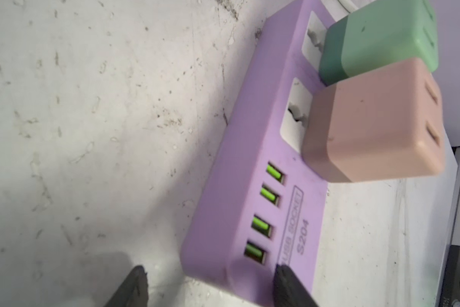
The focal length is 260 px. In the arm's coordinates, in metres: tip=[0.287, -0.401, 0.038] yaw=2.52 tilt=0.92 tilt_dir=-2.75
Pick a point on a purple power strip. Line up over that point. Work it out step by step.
Purple power strip: at (248, 155)
Spot straight below the gripper: (211, 284)
Gap right in the picture ≈ 0.015 m
Gap up in the picture ≈ 0.045 m
Picture right, in the arm's axes = (cos(yaw), sin(yaw)) = (cos(2.52), sin(2.52)) = (-0.813, 0.582)
Picture up, in the arm's axes = (-sin(yaw), cos(yaw)) = (-0.582, -0.813)
Move = gap right · picture right + gap up · picture up = 0.015 · (-0.813, 0.582) + 0.045 · (-0.582, -0.813) = (-0.038, -0.028) m
Goal = tip + move = (0.287, -0.401) + (-0.038, -0.028) = (0.249, -0.429) m
Length of the move = √((-0.038)² + (-0.028)²) = 0.047 m
Already lined up (within 0.02 m)? 0.047 ≥ 0.02, so no
